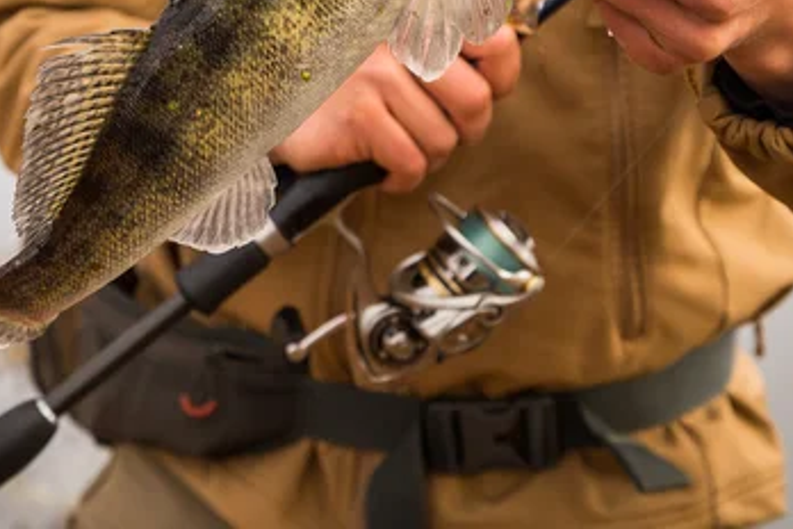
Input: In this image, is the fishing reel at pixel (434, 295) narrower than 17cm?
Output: yep
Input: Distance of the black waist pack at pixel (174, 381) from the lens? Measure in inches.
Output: 43in
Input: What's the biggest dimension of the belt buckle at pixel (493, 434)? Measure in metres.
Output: 0.07m
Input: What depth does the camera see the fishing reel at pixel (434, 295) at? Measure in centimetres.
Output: 96cm
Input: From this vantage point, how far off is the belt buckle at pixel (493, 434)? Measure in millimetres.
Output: 1040mm
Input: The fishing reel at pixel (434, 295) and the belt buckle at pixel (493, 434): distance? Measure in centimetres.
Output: 12cm
